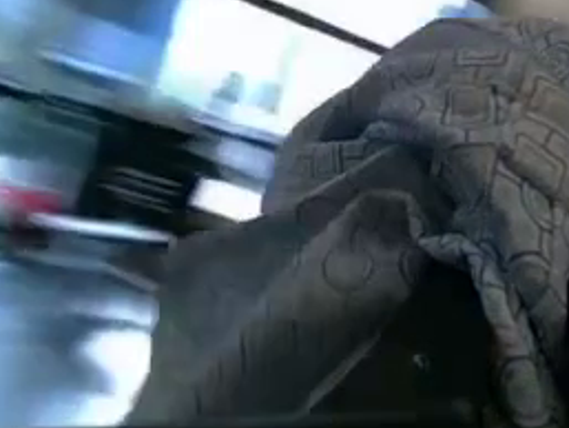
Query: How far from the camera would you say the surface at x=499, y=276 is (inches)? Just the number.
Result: 3.3
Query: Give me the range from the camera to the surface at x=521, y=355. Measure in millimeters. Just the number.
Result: 72
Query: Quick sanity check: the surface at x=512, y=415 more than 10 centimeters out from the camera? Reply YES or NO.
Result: NO
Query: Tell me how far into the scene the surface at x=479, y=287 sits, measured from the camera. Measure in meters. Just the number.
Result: 0.080
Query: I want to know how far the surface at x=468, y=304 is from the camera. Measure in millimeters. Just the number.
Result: 81
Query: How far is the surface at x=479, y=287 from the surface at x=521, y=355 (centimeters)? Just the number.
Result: 1.0
